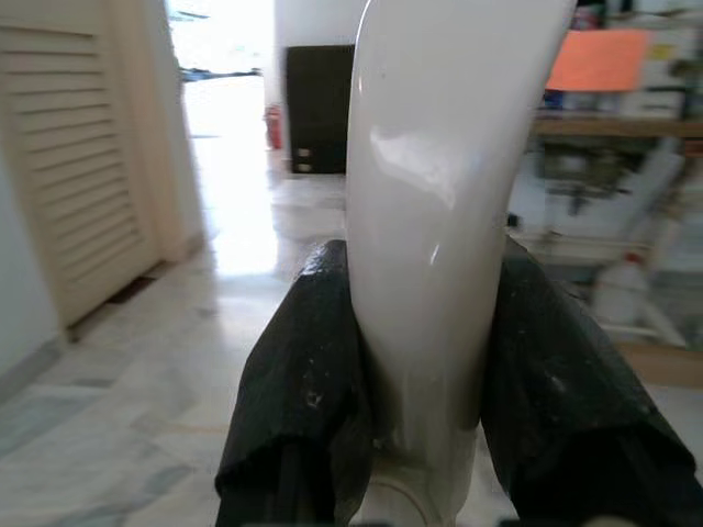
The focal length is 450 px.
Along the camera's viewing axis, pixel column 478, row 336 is 6.2 cm out.
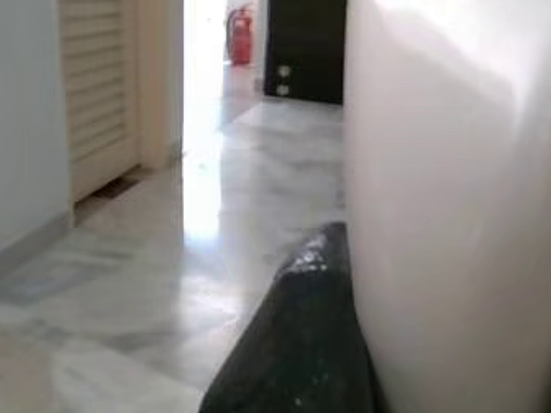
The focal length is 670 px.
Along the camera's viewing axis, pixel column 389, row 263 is 5.8 cm out.
